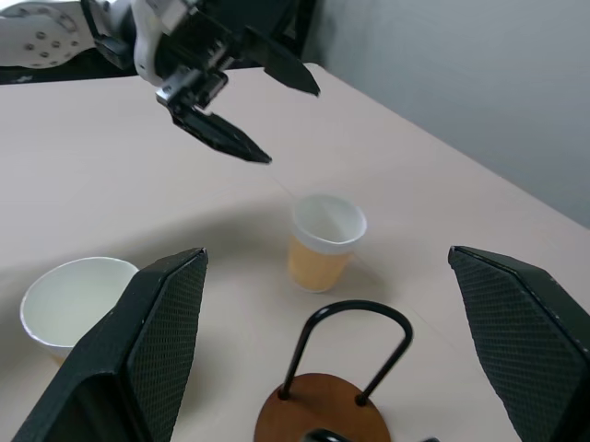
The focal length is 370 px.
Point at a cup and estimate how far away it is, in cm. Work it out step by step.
Pixel: (328, 225)
Edges: (294, 281), (341, 199)
Apparent size = sqrt((341 - 294)^2 + (281 - 199)^2) = 95 px
True size ≈ 9.7 cm
Depth = focal length * true size / apparent size = 370 * 9.7 / 95 = 37.8 cm
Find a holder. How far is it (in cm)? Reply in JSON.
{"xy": [312, 401], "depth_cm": 28.4}
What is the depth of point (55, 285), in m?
0.245
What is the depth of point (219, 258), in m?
0.389
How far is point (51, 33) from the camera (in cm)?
25.6
